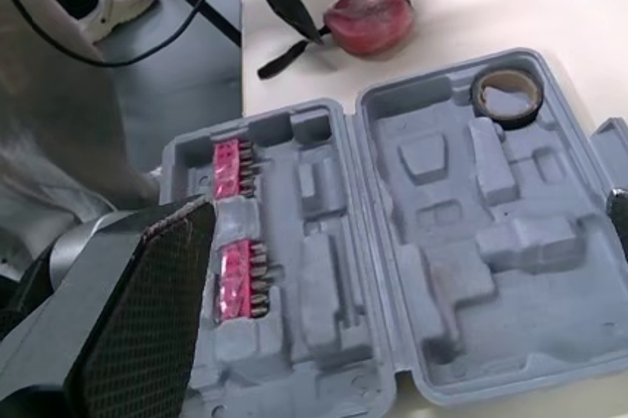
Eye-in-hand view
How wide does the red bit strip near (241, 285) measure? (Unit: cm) about 2.4 centimeters
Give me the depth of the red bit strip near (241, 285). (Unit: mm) about 305 millimeters
